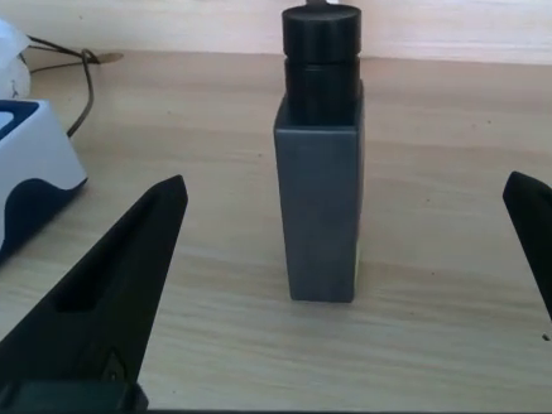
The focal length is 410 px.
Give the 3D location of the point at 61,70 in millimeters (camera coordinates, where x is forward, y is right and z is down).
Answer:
(597, -289, -186)

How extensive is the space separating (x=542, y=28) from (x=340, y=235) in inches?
16.47

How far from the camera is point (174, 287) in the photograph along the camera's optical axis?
9.90 inches

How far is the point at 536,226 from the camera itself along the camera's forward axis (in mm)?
101

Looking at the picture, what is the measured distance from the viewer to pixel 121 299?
0.086 meters

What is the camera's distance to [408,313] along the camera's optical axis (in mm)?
214

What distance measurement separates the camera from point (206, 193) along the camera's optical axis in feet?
1.057

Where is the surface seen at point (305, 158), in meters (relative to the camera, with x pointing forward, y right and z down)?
(0.173, 0.012, -0.020)

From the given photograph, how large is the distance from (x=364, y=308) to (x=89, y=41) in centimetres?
63.5

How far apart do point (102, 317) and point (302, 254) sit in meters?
0.136

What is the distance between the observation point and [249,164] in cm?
34.8

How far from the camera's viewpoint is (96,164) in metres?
0.379

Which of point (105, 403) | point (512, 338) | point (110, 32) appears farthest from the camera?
point (110, 32)

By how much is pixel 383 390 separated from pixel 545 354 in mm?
80

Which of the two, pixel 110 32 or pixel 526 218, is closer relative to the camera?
pixel 526 218

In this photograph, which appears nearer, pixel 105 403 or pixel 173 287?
pixel 105 403

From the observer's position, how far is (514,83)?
418 millimetres

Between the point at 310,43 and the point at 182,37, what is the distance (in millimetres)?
507

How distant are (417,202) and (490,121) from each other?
143mm

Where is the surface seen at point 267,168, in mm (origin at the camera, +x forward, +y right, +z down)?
(340, -7, -31)

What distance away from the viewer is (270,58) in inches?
21.83

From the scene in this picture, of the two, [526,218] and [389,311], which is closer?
[526,218]

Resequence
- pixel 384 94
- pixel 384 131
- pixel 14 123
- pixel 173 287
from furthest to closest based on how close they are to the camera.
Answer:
pixel 384 94, pixel 384 131, pixel 14 123, pixel 173 287
